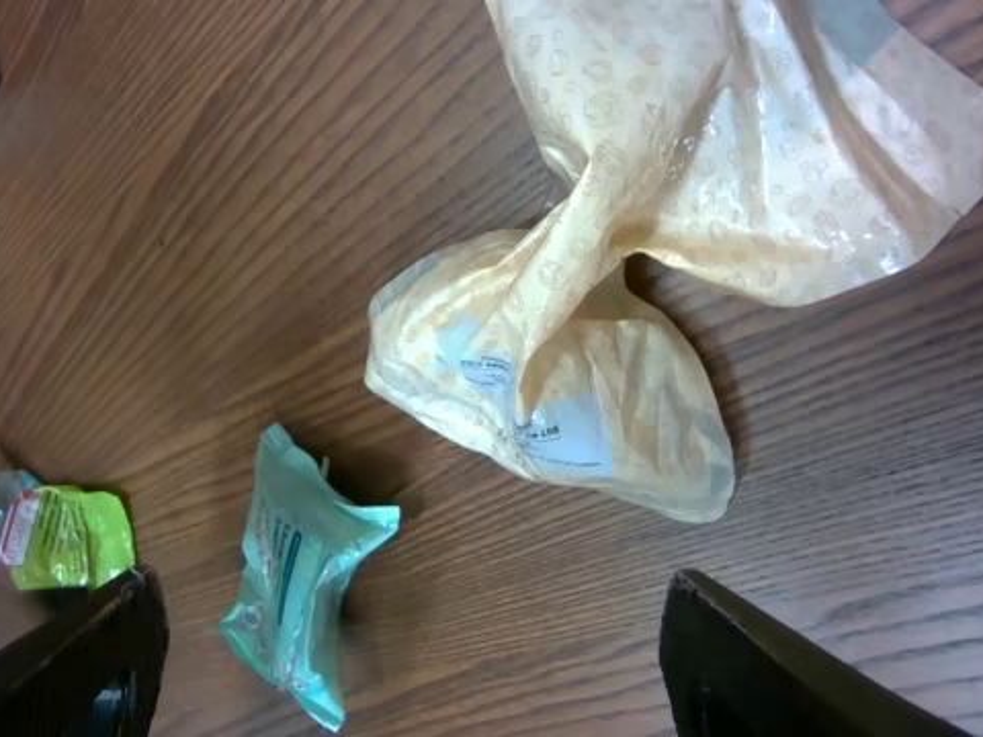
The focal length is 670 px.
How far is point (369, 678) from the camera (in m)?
0.345
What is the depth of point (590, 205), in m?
0.150
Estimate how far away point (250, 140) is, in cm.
29.1
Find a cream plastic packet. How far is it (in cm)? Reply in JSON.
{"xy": [773, 144], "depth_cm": 16.2}
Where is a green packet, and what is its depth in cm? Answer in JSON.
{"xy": [68, 539], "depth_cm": 42.2}
